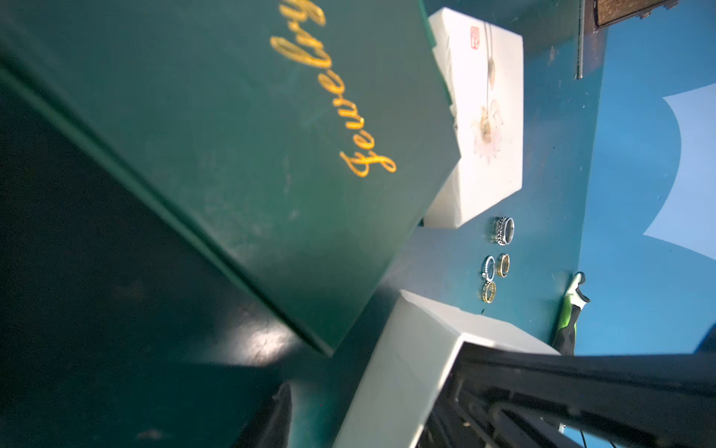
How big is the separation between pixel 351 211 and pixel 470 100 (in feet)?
0.296

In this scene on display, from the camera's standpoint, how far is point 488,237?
19.8 cm

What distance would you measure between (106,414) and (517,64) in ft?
0.725

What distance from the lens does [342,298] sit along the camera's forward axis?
0.215 feet

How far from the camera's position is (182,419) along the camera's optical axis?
7.5 centimetres

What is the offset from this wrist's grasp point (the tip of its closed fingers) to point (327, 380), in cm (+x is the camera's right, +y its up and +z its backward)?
(-1.2, -0.8, -1.4)

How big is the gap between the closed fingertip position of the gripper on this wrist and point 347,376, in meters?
0.024

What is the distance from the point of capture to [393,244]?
0.076 meters

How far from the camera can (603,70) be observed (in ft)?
1.318

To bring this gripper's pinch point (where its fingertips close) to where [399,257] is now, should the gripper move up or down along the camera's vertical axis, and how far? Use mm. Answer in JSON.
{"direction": "up", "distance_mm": 40}

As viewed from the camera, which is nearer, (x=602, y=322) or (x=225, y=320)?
(x=225, y=320)

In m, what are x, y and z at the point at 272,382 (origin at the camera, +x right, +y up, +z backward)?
(-0.030, -0.051, -0.093)

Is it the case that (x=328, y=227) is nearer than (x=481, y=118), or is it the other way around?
(x=328, y=227)

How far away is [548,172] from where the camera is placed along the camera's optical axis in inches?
10.95

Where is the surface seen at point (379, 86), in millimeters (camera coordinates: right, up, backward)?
(7, 37, -66)

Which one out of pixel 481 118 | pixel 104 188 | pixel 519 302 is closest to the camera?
pixel 104 188

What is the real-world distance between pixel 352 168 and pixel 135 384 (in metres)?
0.079

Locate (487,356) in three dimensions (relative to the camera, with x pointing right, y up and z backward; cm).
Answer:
(4.5, -3.8, -8.4)

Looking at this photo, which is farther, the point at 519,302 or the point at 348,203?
the point at 519,302

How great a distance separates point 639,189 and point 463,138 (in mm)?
518

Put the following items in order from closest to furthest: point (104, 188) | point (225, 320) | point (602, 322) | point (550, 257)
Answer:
point (104, 188)
point (225, 320)
point (550, 257)
point (602, 322)

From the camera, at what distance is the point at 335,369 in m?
0.112

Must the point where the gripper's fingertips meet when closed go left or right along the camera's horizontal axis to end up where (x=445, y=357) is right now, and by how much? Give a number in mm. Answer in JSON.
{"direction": "right", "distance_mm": 28}

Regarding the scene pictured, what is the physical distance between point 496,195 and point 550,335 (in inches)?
13.65

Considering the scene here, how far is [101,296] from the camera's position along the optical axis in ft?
0.200

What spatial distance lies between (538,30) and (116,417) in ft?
1.106

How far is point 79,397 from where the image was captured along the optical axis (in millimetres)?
60
